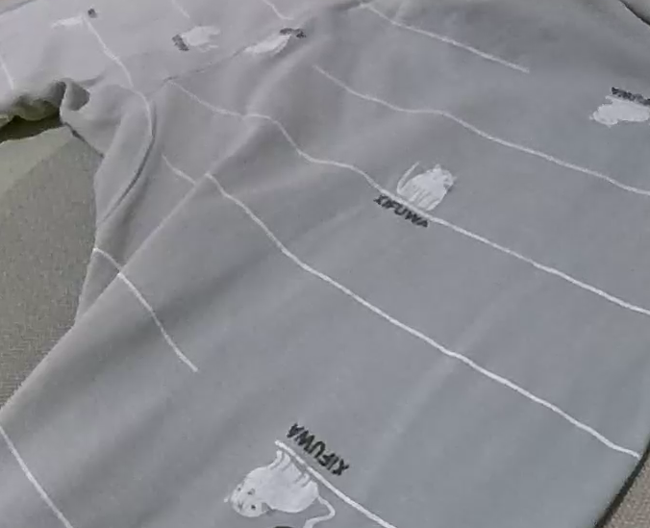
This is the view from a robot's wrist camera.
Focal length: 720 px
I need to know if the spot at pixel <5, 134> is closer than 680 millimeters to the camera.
Yes.
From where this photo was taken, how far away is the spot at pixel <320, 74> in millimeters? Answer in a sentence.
In this image, the depth of the spot at pixel <320, 74> is roughly 283 millimeters.
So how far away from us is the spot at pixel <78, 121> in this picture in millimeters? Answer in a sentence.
The distance between the camera and the spot at pixel <78, 121> comes out to 287 millimeters.
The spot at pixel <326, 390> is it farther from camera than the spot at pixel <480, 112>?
No.
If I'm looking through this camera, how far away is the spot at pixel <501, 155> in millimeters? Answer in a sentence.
The range from the camera to the spot at pixel <501, 155> is 240 millimeters.
